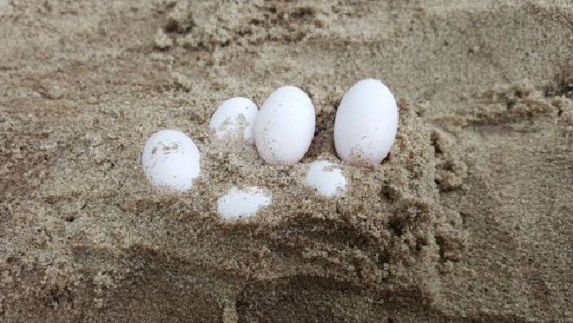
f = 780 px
Estimate the distance from the camera to the oval white egg at (365,123).
1: 17.7 cm
2: 26.7 cm
3: 11.7 cm
2
Estimate the distance from the camera to the spot at pixel (235,3).
1: 34.7 cm
2: 75.1 cm
1
Estimate the distance from the camera to the spot at pixel (314,35).
1: 50.9 cm
2: 33.7 cm
2
Estimate the distance from the camera to the spot at pixel (46,108).
1: 7.7 cm
2: 12.2 cm
3: 19.4 cm
4: 30.9 cm
4
Estimate the distance from the camera to the spot at pixel (451,50).
1: 3.1 cm
2: 33.0 cm
3: 15.0 cm
4: 6.9 cm
2
Please determine how far apart the oval white egg at (365,123) and the spot at pixel (314,35) are.
1: 8.3 cm
2: 3.6 cm
3: 5.5 cm
4: 12.5 cm
1
